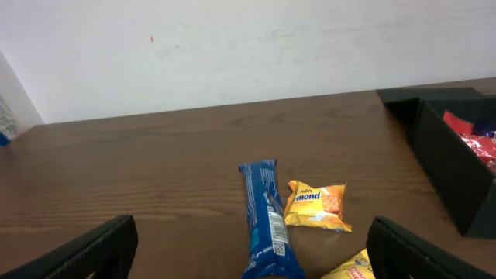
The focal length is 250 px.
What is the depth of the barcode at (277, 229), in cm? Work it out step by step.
True size ≈ 3.2 cm
Edge pixels: (273, 211), (280, 241)
Size in pixels = √((280 − 273)² + (241 − 211)²) = 31 px
Depth = focal length × true size ÷ size in pixels = 250 × 3.2 ÷ 31 = 25.8 cm
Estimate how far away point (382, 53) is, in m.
0.56
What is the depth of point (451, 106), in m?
0.35
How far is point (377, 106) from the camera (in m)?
0.53
